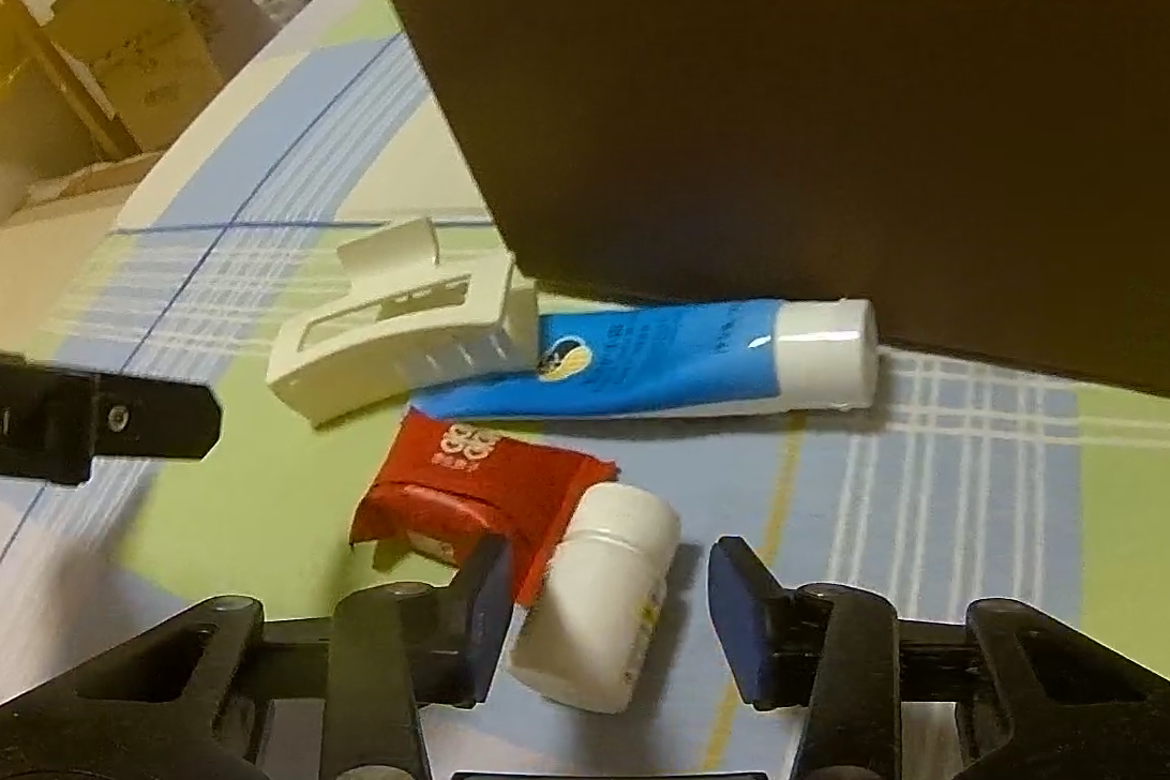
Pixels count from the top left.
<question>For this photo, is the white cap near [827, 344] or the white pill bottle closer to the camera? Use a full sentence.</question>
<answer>Weighing the white cap near [827, 344] against the white pill bottle for camera distance, the nearer is the white pill bottle.</answer>
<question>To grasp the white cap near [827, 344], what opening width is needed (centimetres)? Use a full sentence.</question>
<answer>The width across the white cap near [827, 344] works out to 2.5 cm.</answer>
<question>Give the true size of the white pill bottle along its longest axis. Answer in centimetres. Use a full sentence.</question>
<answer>The maximum extent of the white pill bottle is roughly 4.3 cm.</answer>
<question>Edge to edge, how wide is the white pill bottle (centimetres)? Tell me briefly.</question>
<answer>The white pill bottle is approximately 2.2 cm in width.</answer>
